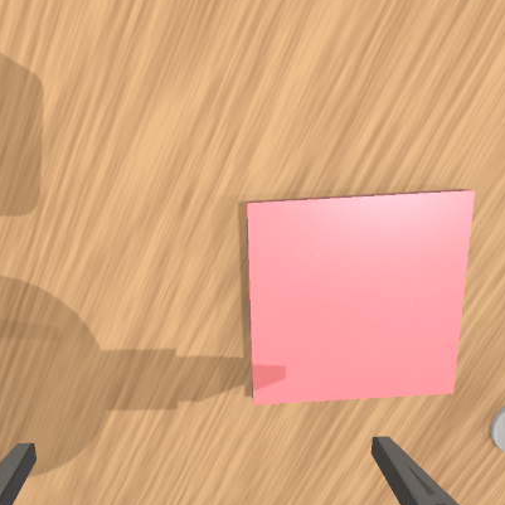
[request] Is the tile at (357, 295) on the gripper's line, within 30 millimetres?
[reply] Nope.
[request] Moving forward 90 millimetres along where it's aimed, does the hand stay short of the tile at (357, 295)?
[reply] Nope.
